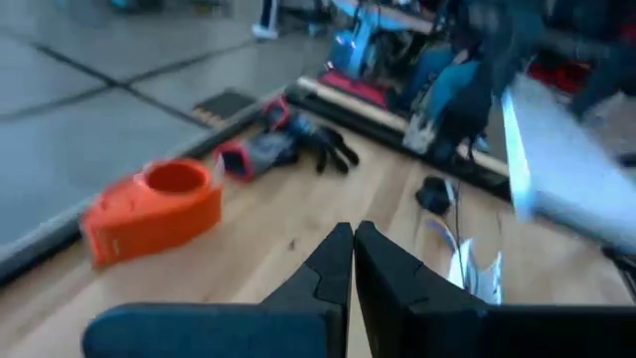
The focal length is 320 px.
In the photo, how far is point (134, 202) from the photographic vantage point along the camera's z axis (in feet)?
1.177

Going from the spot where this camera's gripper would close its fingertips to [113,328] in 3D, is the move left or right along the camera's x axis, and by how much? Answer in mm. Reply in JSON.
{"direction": "left", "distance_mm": 33}

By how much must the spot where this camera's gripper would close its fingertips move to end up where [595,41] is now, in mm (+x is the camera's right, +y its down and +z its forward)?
(215, -134, 151)

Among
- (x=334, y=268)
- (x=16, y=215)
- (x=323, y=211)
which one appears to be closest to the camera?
(x=334, y=268)

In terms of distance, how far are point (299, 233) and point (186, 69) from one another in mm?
2858

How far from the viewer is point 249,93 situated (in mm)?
2763

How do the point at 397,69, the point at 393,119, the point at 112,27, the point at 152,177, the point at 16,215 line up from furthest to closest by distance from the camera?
the point at 112,27
the point at 397,69
the point at 16,215
the point at 393,119
the point at 152,177

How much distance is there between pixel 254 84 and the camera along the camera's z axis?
2.924 meters

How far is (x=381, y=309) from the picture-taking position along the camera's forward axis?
7.4cm

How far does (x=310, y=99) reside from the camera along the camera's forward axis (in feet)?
2.531

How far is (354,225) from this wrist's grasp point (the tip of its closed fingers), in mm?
403

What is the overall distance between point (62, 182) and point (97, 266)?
1.647m

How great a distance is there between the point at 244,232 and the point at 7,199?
167.3cm

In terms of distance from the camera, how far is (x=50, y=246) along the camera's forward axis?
0.350 meters

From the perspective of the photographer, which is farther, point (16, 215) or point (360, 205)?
point (16, 215)

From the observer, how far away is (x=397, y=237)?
0.510 m

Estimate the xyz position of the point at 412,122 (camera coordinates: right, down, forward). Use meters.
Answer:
(0.204, -0.131, 0.710)

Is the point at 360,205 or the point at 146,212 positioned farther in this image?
the point at 360,205

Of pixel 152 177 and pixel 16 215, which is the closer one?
pixel 152 177

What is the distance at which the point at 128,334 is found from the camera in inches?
1.40

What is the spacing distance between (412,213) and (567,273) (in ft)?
0.919

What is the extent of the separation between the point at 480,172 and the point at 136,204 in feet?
2.194

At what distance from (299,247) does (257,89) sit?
8.655 ft

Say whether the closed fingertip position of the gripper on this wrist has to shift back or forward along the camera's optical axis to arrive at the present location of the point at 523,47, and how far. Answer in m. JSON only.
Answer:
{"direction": "forward", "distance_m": 0.155}

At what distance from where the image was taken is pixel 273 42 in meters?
3.855

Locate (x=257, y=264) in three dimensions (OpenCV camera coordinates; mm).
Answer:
(-79, 104, 407)

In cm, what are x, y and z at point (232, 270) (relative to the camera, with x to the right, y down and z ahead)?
(-10.8, 10.8, 39.1)
